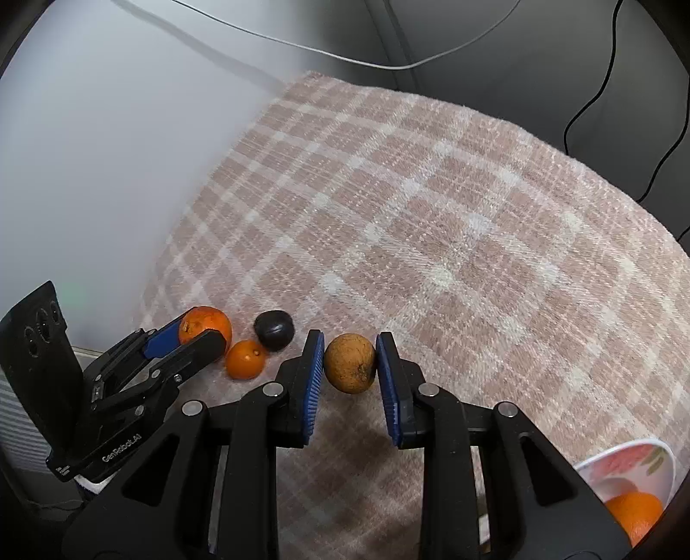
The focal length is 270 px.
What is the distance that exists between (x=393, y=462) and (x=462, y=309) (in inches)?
3.53

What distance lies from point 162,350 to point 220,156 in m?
0.212

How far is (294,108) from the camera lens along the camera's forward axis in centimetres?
23.2

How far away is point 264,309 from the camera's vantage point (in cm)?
17.1

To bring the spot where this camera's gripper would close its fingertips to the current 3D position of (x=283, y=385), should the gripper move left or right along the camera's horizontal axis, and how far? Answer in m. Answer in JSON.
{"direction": "left", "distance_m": 0.022}

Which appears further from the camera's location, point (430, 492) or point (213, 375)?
point (213, 375)

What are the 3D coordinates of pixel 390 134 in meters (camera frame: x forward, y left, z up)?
(0.177, -0.032, 0.103)

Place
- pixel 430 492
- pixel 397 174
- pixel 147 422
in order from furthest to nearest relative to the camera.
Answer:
pixel 397 174 → pixel 147 422 → pixel 430 492

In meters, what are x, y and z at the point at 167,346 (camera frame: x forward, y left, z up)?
(0.161, 0.134, -0.056)

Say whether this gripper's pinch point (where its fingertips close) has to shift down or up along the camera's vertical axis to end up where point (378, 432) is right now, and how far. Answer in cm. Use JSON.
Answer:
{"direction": "down", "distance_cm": 4.8}

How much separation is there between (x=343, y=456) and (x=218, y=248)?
0.609 feet

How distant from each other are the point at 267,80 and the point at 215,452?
331 millimetres

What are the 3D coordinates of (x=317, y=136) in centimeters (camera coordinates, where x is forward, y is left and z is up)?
(20.6, 2.5, 11.7)

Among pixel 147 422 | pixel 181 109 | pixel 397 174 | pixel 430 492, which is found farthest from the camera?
pixel 181 109

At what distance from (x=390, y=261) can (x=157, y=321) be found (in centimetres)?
23.3

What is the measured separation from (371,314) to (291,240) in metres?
0.078

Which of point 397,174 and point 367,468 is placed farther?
point 397,174

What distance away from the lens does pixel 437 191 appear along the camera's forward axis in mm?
150

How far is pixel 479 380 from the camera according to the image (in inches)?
4.41

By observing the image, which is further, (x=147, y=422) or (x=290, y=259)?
(x=290, y=259)

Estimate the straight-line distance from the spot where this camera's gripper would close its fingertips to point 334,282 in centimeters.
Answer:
4.3

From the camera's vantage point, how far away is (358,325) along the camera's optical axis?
145 mm

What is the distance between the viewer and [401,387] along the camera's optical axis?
82mm

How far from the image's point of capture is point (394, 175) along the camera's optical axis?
0.541 feet

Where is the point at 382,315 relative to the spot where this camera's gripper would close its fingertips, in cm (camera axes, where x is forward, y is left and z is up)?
(1.2, -1.8, 1.3)

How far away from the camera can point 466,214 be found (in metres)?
0.139

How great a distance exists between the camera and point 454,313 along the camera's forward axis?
0.128m
